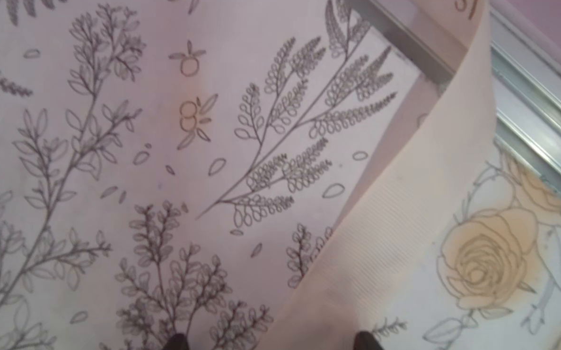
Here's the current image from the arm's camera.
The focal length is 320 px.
Prompt: Between the spot at pixel (519, 41) and the spot at pixel (306, 277), which is nearer the lens?
a) the spot at pixel (306, 277) b) the spot at pixel (519, 41)
Response: a) the spot at pixel (306, 277)

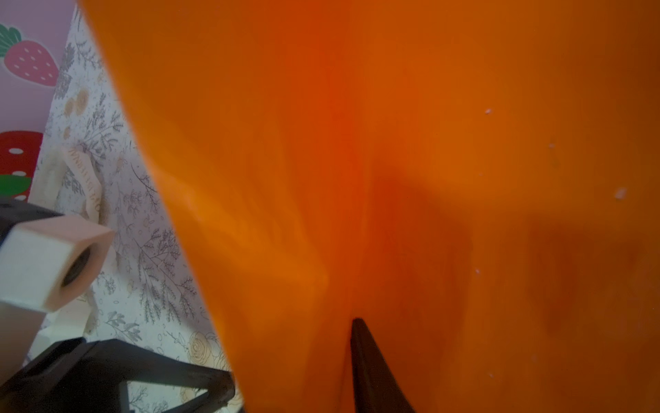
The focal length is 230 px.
Prompt: Between the spot at pixel (57, 357) and the spot at pixel (88, 175), which is nearer the lens?
a) the spot at pixel (88, 175) b) the spot at pixel (57, 357)
Response: b) the spot at pixel (57, 357)

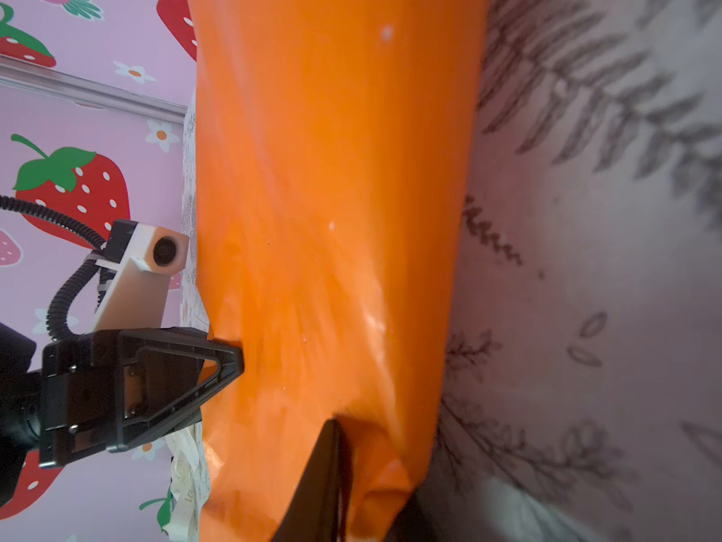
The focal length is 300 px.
Prompt: Between the spot at pixel (193, 501) and the spot at pixel (450, 467), which is nearer the lens?
a) the spot at pixel (193, 501) b) the spot at pixel (450, 467)
Response: b) the spot at pixel (450, 467)

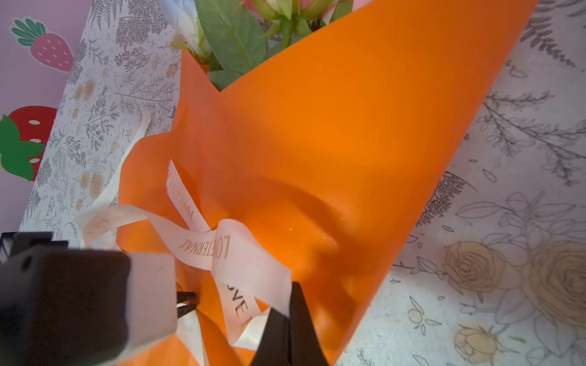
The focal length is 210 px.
Prompt: Between the spot at pixel (499, 333) and the spot at pixel (124, 88), which is nearer the lens?
a) the spot at pixel (499, 333) b) the spot at pixel (124, 88)
Response: a) the spot at pixel (499, 333)

